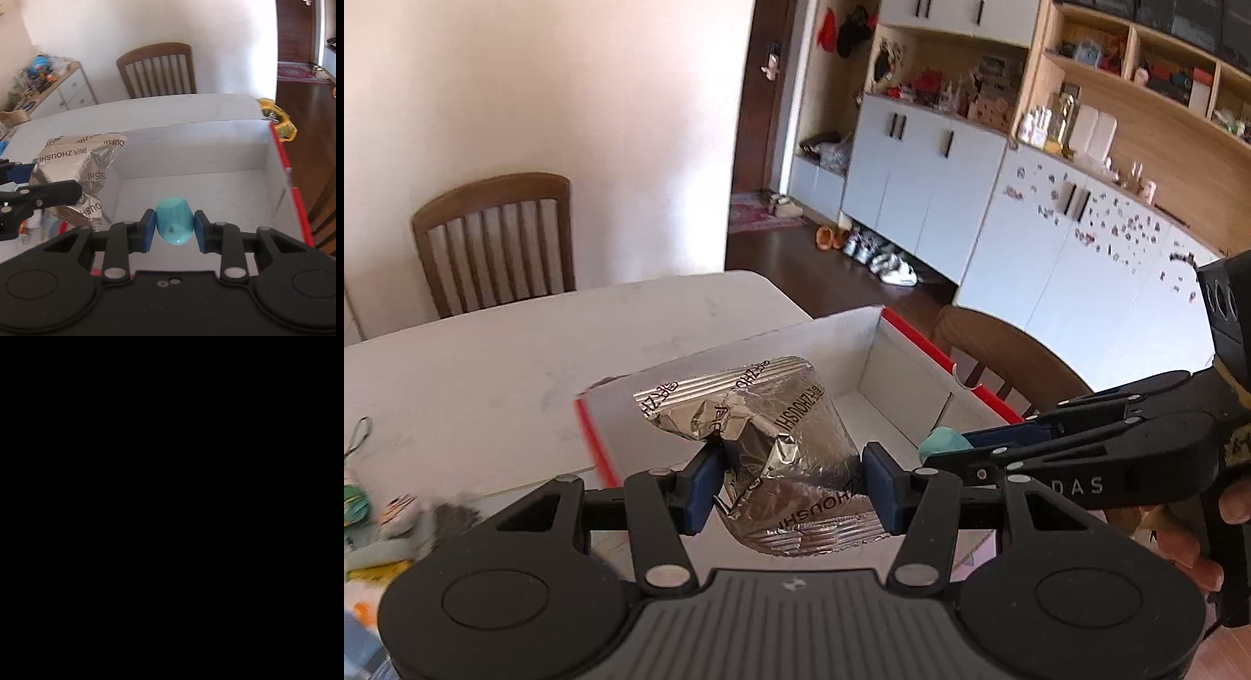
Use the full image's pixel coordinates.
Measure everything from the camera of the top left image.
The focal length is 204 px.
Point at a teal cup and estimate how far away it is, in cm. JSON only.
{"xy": [174, 225], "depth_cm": 13.5}
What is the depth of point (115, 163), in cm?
36.4
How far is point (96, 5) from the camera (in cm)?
87.3
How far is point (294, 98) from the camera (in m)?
1.78
